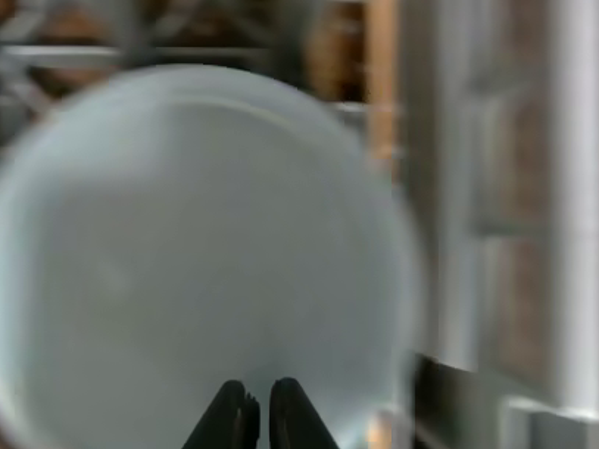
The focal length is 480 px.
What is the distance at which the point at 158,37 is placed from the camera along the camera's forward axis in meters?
0.171

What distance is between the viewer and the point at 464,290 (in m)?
0.152

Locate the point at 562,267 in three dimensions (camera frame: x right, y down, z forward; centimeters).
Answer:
(11.1, 1.8, 21.3)

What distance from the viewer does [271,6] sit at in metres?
0.178

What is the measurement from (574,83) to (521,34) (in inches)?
1.21

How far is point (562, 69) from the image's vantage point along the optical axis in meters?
0.214

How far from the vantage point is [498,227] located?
136 mm

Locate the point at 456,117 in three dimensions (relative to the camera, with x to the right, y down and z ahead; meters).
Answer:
(0.048, -0.033, 0.154)

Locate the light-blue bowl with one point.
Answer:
[177,265]

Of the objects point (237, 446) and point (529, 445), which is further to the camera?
point (529, 445)

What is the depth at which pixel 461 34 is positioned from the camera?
0.151 m

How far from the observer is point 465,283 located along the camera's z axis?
0.496ft

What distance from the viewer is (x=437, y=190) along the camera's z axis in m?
0.166

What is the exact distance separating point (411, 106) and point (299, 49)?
0.046 meters

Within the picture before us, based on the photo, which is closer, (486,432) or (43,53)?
(486,432)

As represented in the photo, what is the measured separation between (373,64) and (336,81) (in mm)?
15

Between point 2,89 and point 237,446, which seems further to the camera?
point 2,89

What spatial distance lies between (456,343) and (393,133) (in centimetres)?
7.8
